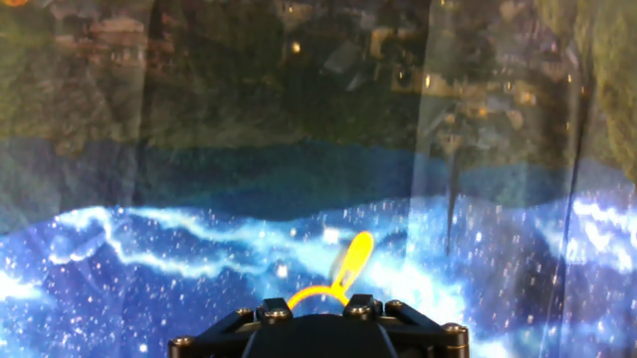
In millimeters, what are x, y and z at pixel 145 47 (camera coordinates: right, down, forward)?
(-134, -105, 343)

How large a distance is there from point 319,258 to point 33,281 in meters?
0.216

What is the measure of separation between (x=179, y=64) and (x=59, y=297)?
198mm

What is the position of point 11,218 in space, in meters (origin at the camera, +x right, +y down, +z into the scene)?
(-0.232, 0.024, 0.335)

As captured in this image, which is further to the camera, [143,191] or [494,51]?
[494,51]

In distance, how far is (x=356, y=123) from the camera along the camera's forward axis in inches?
14.08

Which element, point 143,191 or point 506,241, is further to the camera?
point 506,241

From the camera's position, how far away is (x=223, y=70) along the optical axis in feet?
1.143

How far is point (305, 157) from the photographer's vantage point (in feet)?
1.163

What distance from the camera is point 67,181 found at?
1.113 feet

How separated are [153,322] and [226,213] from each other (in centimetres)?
9.9

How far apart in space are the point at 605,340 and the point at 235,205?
32.8cm

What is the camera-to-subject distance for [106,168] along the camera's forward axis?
1.121 feet

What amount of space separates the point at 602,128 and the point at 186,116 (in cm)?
33.9

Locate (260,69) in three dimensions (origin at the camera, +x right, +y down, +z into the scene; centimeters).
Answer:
(-4.8, -9.1, 35.1)

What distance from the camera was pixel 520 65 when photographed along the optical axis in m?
0.368

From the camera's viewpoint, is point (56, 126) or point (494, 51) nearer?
point (56, 126)

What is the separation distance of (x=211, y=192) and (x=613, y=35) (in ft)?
1.166

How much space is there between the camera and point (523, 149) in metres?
0.369

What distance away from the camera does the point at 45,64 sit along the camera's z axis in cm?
33.7

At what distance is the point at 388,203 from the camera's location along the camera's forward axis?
36.0 cm
